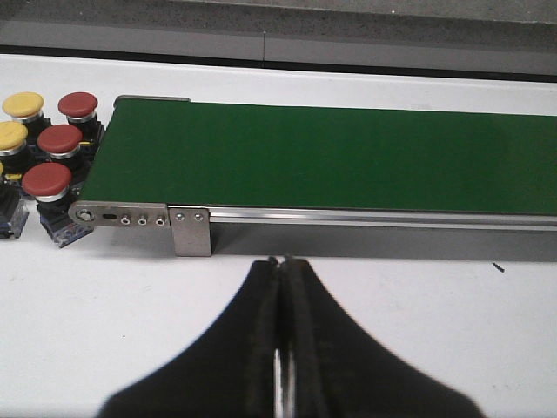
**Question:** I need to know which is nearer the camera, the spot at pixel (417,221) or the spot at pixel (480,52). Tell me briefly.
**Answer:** The spot at pixel (417,221) sits closer.

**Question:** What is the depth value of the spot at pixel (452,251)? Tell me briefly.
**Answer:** Roughly 43.4 cm from the viewpoint.

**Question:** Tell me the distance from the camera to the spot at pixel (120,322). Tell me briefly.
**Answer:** Depth: 36.0 cm.

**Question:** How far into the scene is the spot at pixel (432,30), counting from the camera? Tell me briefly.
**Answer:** Maybe 61.1 cm.

